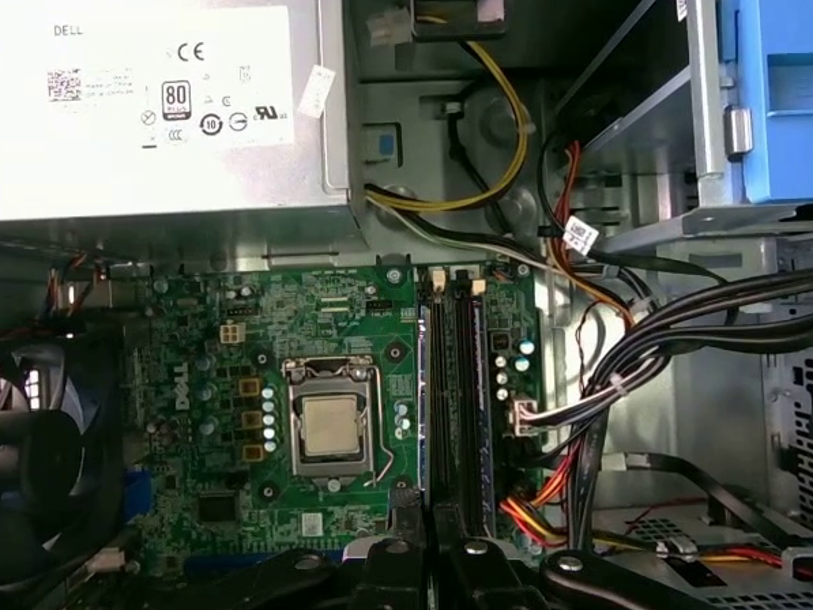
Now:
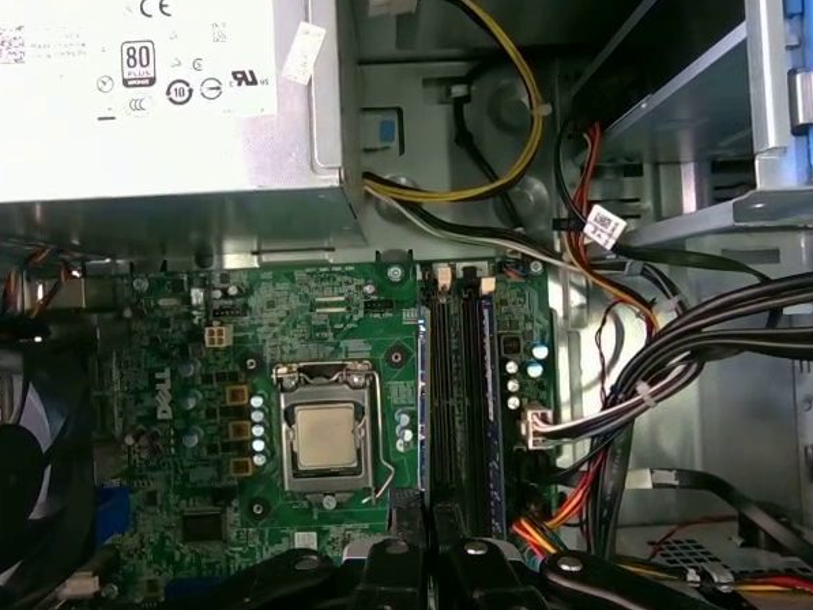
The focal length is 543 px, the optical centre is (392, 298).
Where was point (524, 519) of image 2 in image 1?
[511, 498]
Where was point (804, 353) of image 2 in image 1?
[757, 347]
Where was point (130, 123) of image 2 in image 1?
[168, 150]
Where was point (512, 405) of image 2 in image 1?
[501, 396]
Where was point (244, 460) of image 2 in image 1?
[256, 447]
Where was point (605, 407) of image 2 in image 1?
[583, 397]
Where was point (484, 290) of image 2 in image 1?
[475, 291]
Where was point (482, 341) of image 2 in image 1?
[474, 337]
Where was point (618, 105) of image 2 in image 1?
[595, 125]
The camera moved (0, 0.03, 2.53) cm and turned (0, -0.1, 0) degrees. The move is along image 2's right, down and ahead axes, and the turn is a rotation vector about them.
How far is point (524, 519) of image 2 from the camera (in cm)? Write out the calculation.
In image 1: (511, 498)
Lens distortion: small
With the camera's turn undone = (511, 498) rotated by (0, 0.1, 0) degrees = (512, 498)
Parallax in y = 498 − 519 = -21 px
Pixels from centre = 498 − 298 = 200 px
Depth = (focal length × move down − pixels from centre × move ahead) / parallax = (543 × 0.03 − 200 × 2.53) / (-21) = (16.29 − 506) / (-21) = -489.71 / (-21) = 23.3 cm
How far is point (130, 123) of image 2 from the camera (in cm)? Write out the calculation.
In image 1: (168, 150)
Lens distortion: small
With the camera's turn undone = (168, 150) rotated by (0, 0.1, 0) degrees = (169, 150)
Parallax in x = 169 − 130 = 39 px
Pixels from centre = 169 − 392 = -223 px
Depth = (focal length × move right − pixels from centre × move ahead) / parallax = (543 × 0 − (-223) × 2.53) / 39 = (0 − (-564.19)) / 39 = 564.19 / 39 = 14.5 cm
